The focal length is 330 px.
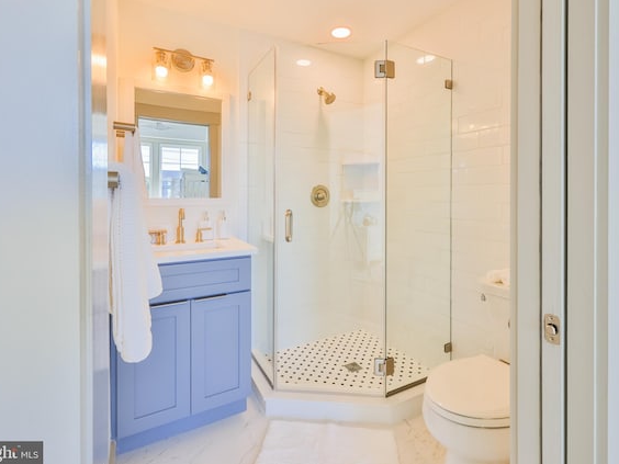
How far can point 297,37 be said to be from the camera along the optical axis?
246cm

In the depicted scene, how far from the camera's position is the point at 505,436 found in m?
1.15

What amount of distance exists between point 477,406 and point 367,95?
2236mm

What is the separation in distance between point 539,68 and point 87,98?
2.43 ft

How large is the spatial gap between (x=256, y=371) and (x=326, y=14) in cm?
238

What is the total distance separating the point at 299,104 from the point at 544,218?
7.05 feet

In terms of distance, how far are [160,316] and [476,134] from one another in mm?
1952

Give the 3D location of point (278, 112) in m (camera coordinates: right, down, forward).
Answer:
(-0.22, -0.85, 2.39)

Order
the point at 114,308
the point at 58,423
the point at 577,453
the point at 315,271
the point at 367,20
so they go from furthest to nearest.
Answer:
the point at 315,271 → the point at 367,20 → the point at 114,308 → the point at 577,453 → the point at 58,423

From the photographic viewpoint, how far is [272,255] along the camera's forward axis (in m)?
2.40

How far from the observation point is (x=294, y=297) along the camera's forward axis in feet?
8.43

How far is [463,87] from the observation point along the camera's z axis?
1.97 metres

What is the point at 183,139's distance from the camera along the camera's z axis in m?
2.21

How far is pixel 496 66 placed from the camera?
69.7 inches

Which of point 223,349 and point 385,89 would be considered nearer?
point 223,349

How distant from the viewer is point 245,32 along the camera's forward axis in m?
2.38

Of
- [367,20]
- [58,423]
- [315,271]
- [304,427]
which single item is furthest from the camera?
[315,271]

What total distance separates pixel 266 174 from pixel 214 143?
0.41m

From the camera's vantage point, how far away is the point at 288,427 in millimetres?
1802

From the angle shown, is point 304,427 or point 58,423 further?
point 304,427

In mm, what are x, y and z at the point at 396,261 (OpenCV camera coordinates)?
(613, 208, 2324)

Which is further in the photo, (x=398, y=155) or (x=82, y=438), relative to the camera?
(x=398, y=155)

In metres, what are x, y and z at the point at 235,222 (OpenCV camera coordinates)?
(-0.53, -0.07, 2.42)
